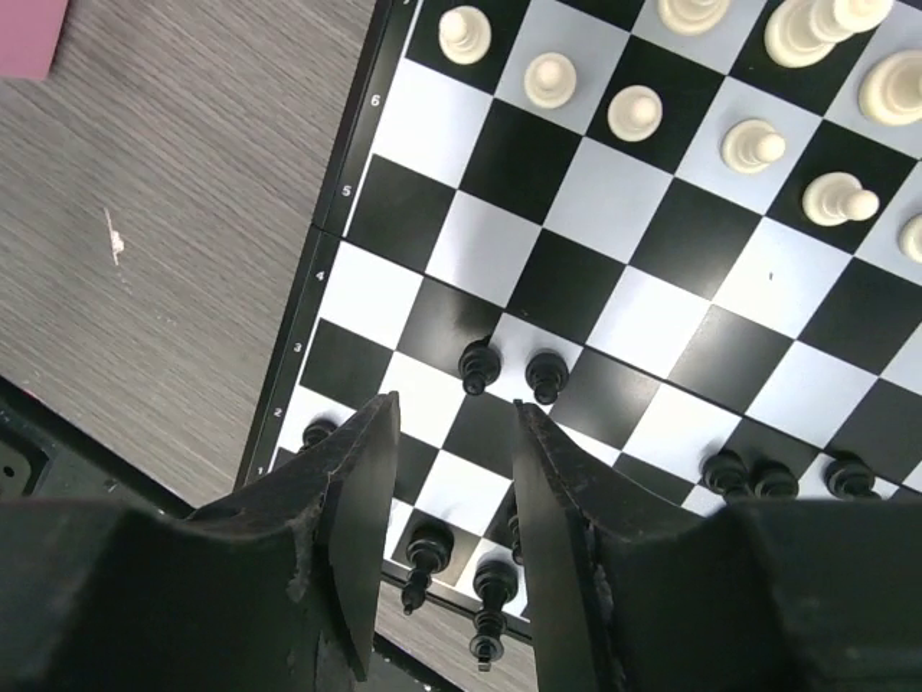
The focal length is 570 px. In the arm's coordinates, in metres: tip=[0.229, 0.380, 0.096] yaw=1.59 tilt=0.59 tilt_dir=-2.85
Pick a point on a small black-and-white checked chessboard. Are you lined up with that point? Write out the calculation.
Small black-and-white checked chessboard: pixel (715, 320)
Where the gripper would land: (483, 348)
Offset right in the image ≈ 0.079 m
Offset up in the image ≈ 0.012 m
Image right, in the arm's axes = (cos(yaw), sin(yaw)) = (cos(1.59), sin(1.59)) = (-0.019, 1.000)
Image up, in the arm's axes = (-sin(yaw), cos(yaw)) = (-1.000, -0.019)
Move = offset right × image right + offset up × image up = 0.079 × (-0.019, 1.000) + 0.012 × (-1.000, -0.019) = (-0.014, 0.079) m
Target = tip + move = (0.229, 0.380) + (-0.014, 0.079) = (0.215, 0.459) m
Distance to move = √((-0.014)² + 0.079²) = 0.080 m
Lined up (within 0.02 m)? 0.080 ≥ 0.02, so no
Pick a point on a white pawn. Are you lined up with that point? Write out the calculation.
White pawn: pixel (837, 201)
Where the gripper would land: (483, 348)
Offset right in the image ≈ 0.105 m
Offset up in the image ≈ 0.054 m
Image right, in the arm's axes = (cos(yaw), sin(yaw)) = (cos(1.59), sin(1.59)) = (-0.019, 1.000)
Image up, in the arm's axes = (-sin(yaw), cos(yaw)) = (-1.000, -0.019)
Move = offset right × image right + offset up × image up = 0.105 × (-0.019, 1.000) + 0.054 × (-1.000, -0.019) = (-0.056, 0.104) m
Target = tip + move = (0.229, 0.380) + (-0.056, 0.104) = (0.173, 0.484) m
Distance to move = √((-0.056)² + 0.104²) = 0.118 m
Lined up (within 0.02 m)? 0.118 ≥ 0.02, so no
